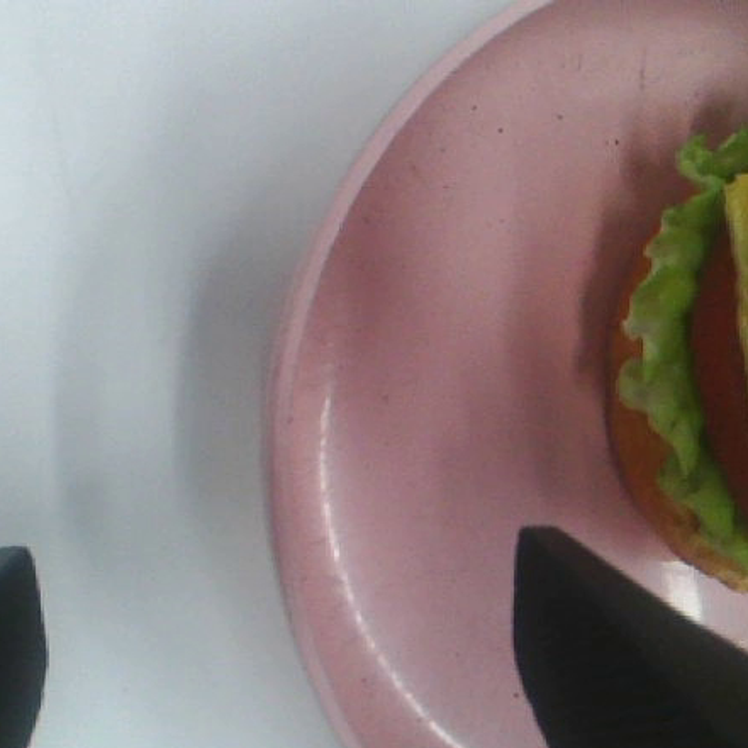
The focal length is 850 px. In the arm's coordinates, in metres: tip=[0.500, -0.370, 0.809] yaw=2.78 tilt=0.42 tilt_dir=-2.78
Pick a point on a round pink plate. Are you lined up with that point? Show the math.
Round pink plate: at (453, 426)
Going straight down, the gripper lands at: (164, 496)
Gap right in the picture ≈ 0.067 m
Gap up in the picture ≈ 0.013 m
Picture right, in the arm's axes = (cos(yaw), sin(yaw)) = (cos(2.78), sin(2.78)) = (-0.935, 0.354)
Picture up, in the arm's axes = (-sin(yaw), cos(yaw)) = (-0.354, -0.935)
Move = gap right × picture right + gap up × picture up = 0.067 × (-0.935, 0.354) + 0.013 × (-0.354, -0.935) = (-0.067, 0.012) m
Target = tip + move = (0.500, -0.370) + (-0.067, 0.012) = (0.433, -0.358) m
Length of the move = √((-0.067)² + 0.012²) = 0.068 m
Lined up (within 0.02 m)? 0.068 ≥ 0.02, so no
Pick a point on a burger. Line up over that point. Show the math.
Burger: at (725, 390)
Going straight down, the gripper lands at: (164, 496)
Gap right in the picture ≈ 0.101 m
Gap up in the picture ≈ 0.025 m
Picture right, in the arm's axes = (cos(yaw), sin(yaw)) = (cos(2.78), sin(2.78)) = (-0.935, 0.354)
Picture up, in the arm's axes = (-sin(yaw), cos(yaw)) = (-0.354, -0.935)
Move = gap right × picture right + gap up × picture up = 0.101 × (-0.935, 0.354) + 0.025 × (-0.354, -0.935) = (-0.103, 0.012) m
Target = tip + move = (0.500, -0.370) + (-0.103, 0.012) = (0.397, -0.358) m
Length of the move = √((-0.103)² + 0.012²) = 0.104 m
Lined up to begin with (within 0.02 m)? 0.104 ≥ 0.02, so no
